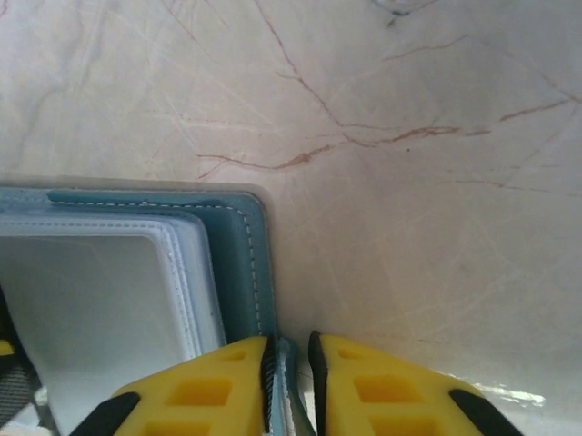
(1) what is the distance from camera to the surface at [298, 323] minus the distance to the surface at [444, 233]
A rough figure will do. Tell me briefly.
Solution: 2 cm more distance.
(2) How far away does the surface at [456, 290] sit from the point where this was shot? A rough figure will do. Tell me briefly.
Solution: Its depth is about 7 cm.
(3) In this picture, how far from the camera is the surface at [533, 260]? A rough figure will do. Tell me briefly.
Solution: About 7 cm.
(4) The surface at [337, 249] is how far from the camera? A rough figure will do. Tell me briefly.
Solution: Estimated at 8 cm.
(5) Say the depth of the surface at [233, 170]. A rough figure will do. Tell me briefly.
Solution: Roughly 8 cm from the viewpoint.
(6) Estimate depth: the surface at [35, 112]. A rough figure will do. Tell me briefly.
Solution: Estimated at 9 cm.
